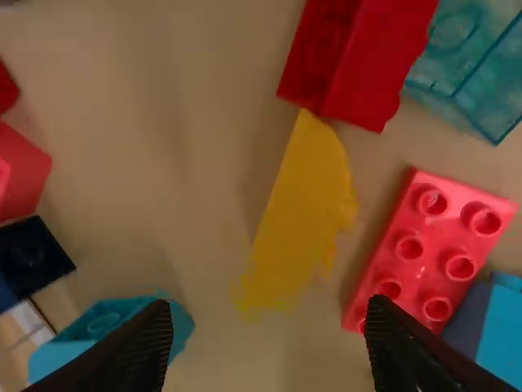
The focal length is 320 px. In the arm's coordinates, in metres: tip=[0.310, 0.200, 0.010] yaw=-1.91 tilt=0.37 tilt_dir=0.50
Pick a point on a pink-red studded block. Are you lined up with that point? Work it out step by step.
Pink-red studded block: pixel (24, 163)
Spot straight below the gripper: (293, 267)
Error right in the picture ≈ -0.110 m
Error up in the picture ≈ 0.041 m
Picture right, in the arm's axes = (cos(yaw), sin(yaw)) = (cos(-1.91), sin(-1.91)) = (-0.333, -0.943)
Picture up, in the arm's axes = (-sin(yaw), cos(yaw)) = (0.943, -0.333)
Move = error right * picture right + error up * picture up = -0.110 * (-0.333, -0.943) + 0.041 * (0.943, -0.333) = (0.075, 0.090) m
New position = tip + move = (0.310, 0.200) + (0.075, 0.090) = (0.385, 0.290) m
Length of the move = sqrt(0.075^2 + 0.090^2) = 0.117 m
Lined up (within 0.02 m)? 0.117 >= 0.02, so no
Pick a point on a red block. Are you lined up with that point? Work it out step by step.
Red block: pixel (446, 226)
Spot straight below the gripper: (293, 267)
Error right in the picture ≈ 0.051 m
Error up in the picture ≈ 0.024 m
Picture right, in the arm's axes = (cos(yaw), sin(yaw)) = (cos(-1.91), sin(-1.91)) = (-0.333, -0.943)
Picture up, in the arm's axes = (-sin(yaw), cos(yaw)) = (0.943, -0.333)
Move = error right * picture right + error up * picture up = 0.051 * (-0.333, -0.943) + 0.024 * (0.943, -0.333) = (0.006, -0.056) m
New position = tip + move = (0.310, 0.200) + (0.006, -0.056) = (0.316, 0.144) m
Length of the move = sqrt(0.006^2 + (-0.056)^2) = 0.056 m
Lined up (within 0.02 m)? 0.056 >= 0.02, so no
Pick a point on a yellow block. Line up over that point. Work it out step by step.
Yellow block: pixel (312, 203)
Spot straight below the gripper: (293, 267)
Error right in the picture ≈ 0.011 m
Error up in the picture ≈ 0.032 m
Picture right, in the arm's axes = (cos(yaw), sin(yaw)) = (cos(-1.91), sin(-1.91)) = (-0.333, -0.943)
Picture up, in the arm's axes = (-sin(yaw), cos(yaw)) = (0.943, -0.333)
Move = error right * picture right + error up * picture up = 0.011 * (-0.333, -0.943) + 0.032 * (0.943, -0.333) = (0.027, -0.021) m
New position = tip + move = (0.310, 0.200) + (0.027, -0.021) = (0.337, 0.179) m
Length of the move = sqrt(0.027^2 + (-0.021)^2) = 0.034 m
Lined up to begin with (within 0.02 m)? 0.034 >= 0.02, so no
